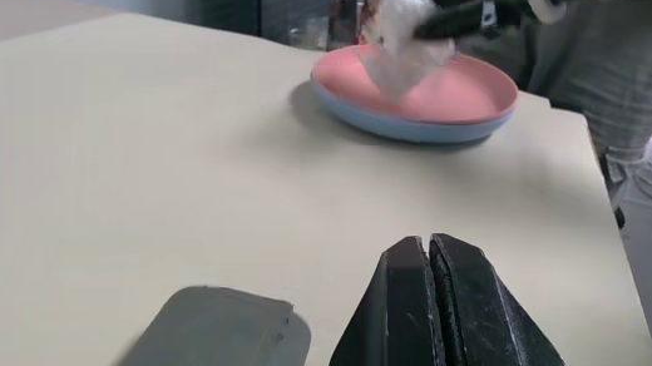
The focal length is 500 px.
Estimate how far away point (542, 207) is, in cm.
35.4
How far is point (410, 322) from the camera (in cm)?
6.7
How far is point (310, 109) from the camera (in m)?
0.44
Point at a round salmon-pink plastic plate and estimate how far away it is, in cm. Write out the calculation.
Location: (462, 102)
Endpoints: (314, 86), (513, 106)
Size in pixels = sqrt((513 - 314)**2 + (106 - 86)**2) = 200 px
True size ~ 18.5 cm
Distance from the camera = focal length * true size / size in pixels = 500 * 18.5 / 200 = 46.2 cm
